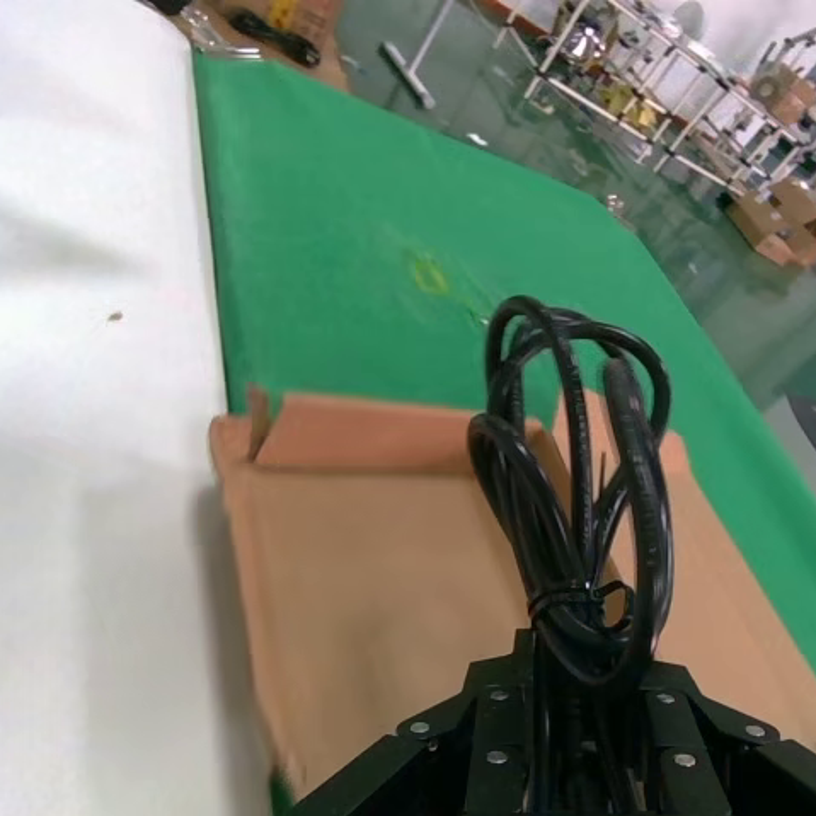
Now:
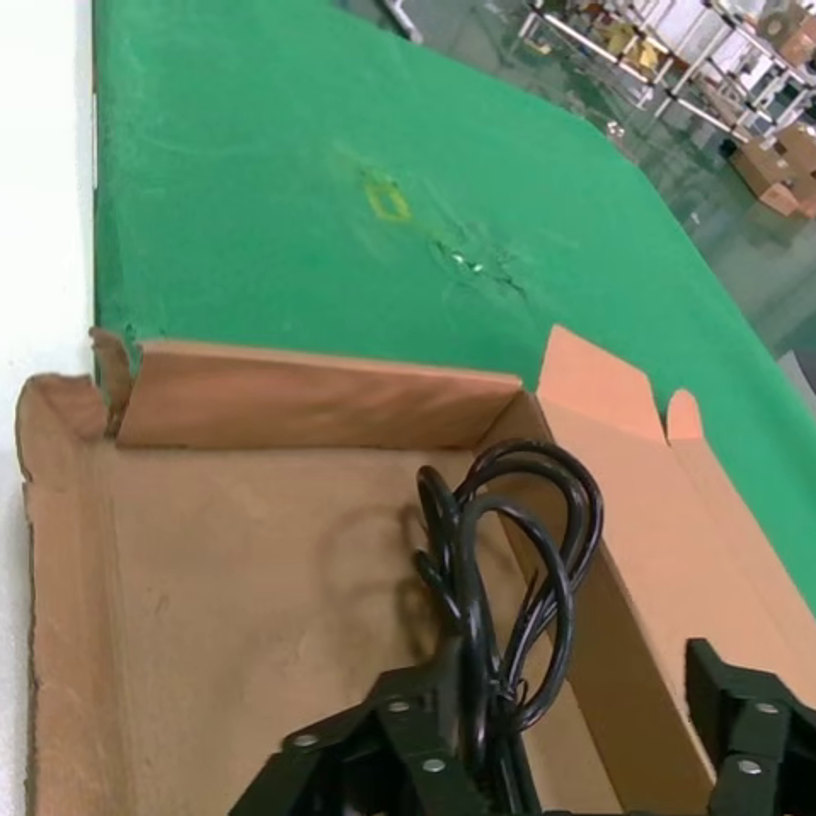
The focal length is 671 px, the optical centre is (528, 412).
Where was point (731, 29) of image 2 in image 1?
[725, 91]
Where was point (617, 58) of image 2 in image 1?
[617, 118]
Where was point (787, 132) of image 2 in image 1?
[781, 186]
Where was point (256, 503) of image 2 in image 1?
[348, 513]
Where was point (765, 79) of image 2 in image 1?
[759, 136]
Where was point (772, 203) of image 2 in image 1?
[767, 253]
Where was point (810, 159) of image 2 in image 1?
[803, 211]
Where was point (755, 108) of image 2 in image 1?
[749, 163]
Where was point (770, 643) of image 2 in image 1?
[744, 639]
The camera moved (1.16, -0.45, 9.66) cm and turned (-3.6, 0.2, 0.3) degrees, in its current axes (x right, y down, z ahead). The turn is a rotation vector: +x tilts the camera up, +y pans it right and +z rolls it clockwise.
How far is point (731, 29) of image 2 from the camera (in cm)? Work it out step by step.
In image 1: (725, 91)
Lens distortion: small
Without the rotation = (725, 91) rotated by (3.6, -0.2, -0.3) degrees = (727, 37)
Disparity in y = 37 − 29 = 8 px, too small to triangulate
Depth by eye ≈ 391.4 cm
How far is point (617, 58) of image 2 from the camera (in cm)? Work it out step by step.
In image 1: (617, 118)
Lens distortion: small
Without the rotation = (617, 118) rotated by (3.6, -0.2, -0.3) degrees = (616, 66)
Disparity in y = 66 − 58 = 8 px, too small to triangulate
Depth by eye ≈ 408.3 cm
